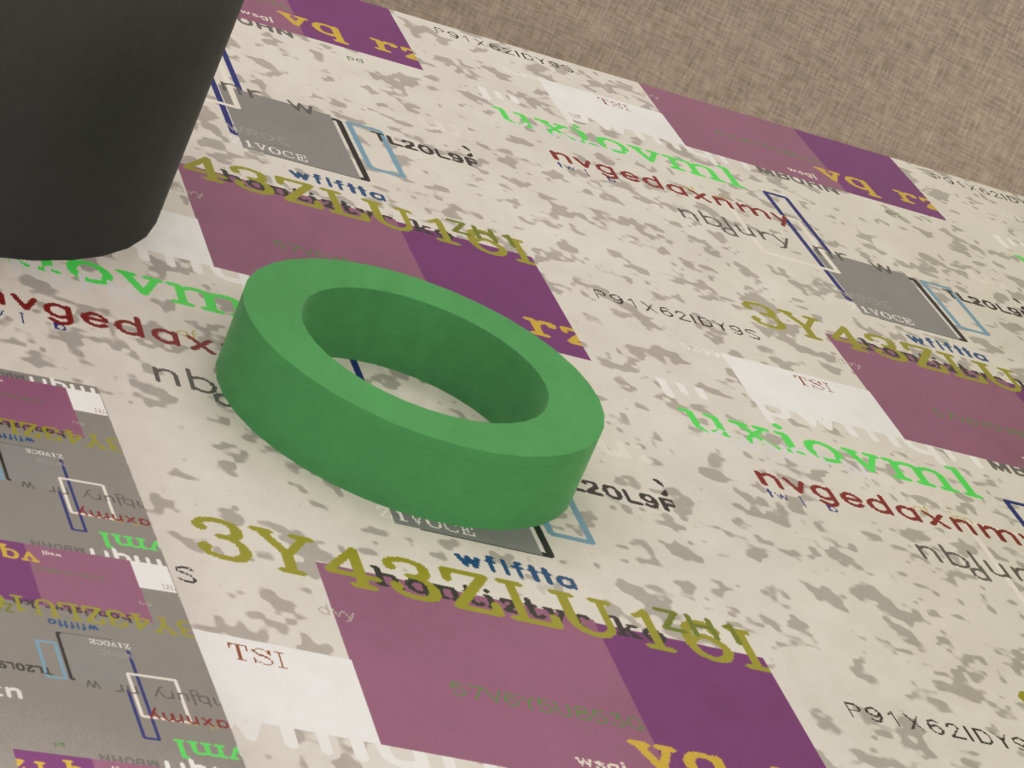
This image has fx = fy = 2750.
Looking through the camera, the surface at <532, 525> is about 77.0 cm away.
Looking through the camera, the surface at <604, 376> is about 89.2 cm away.
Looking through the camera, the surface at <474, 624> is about 70.6 cm away.
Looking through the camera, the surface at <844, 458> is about 90.9 cm away.
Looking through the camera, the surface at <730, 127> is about 121.3 cm away.
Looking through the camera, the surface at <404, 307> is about 82.3 cm away.
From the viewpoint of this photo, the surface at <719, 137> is 119.2 cm away.
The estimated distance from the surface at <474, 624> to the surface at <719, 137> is 52.4 cm.
